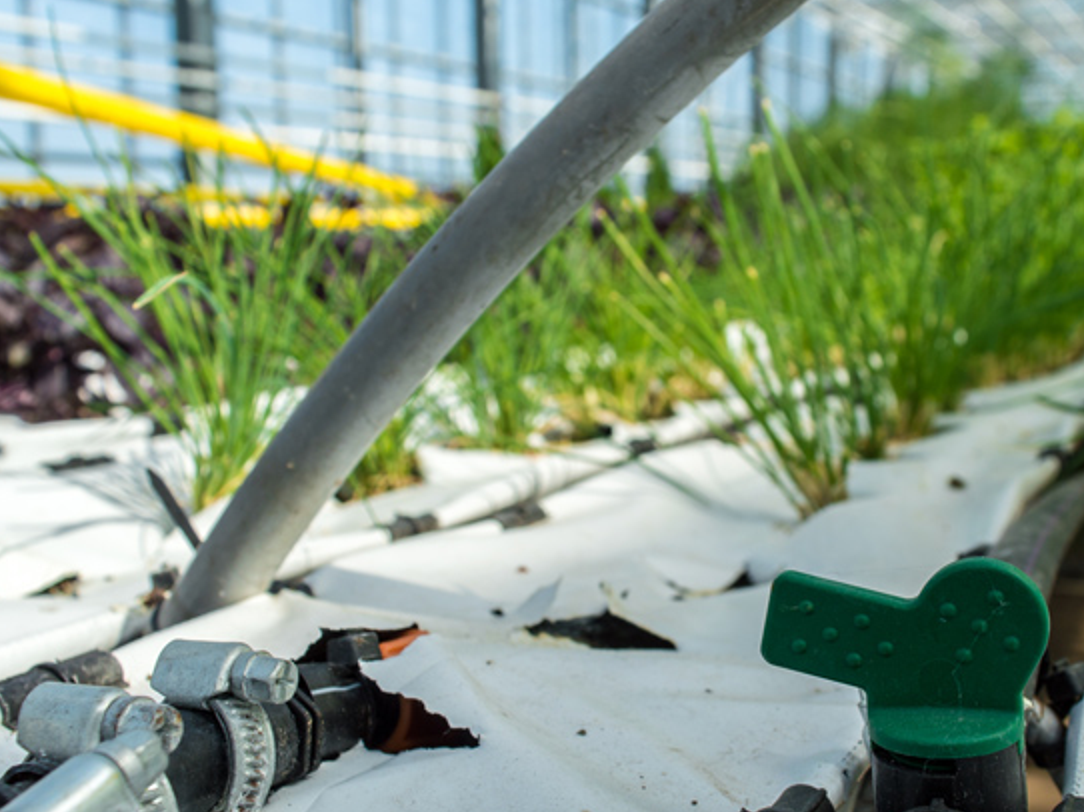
<question>How far into the scene is the black hose connector @ (295,729), counting from the camera in m? A rough figure will do. Return JSON.</question>
<answer>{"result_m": 0.25}</answer>
